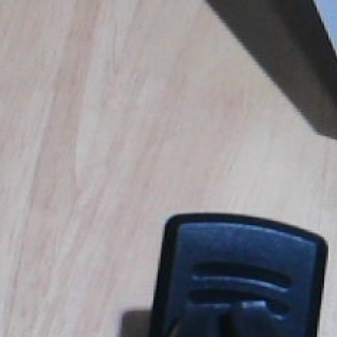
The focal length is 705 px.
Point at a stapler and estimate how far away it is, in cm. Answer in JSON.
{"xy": [242, 273], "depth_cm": 12.5}
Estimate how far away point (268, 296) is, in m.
0.12
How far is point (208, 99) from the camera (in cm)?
24.2
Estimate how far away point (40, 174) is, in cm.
22.7
